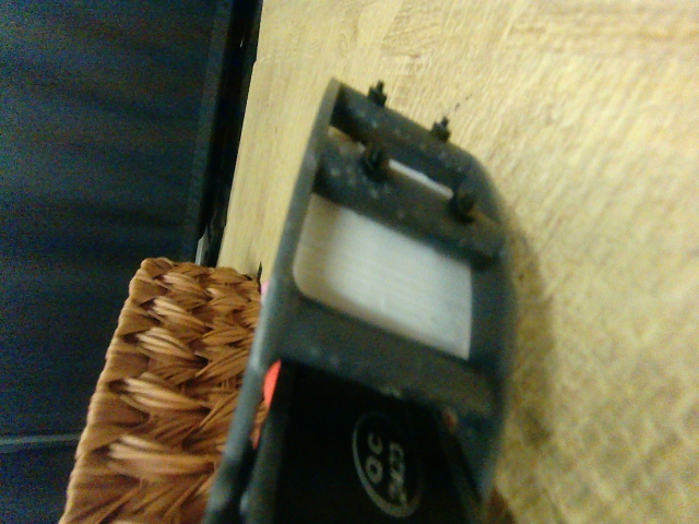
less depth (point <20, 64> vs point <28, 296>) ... Point <20, 64>
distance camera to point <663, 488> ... 3.9 centimetres
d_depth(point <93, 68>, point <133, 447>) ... 27.6 centimetres
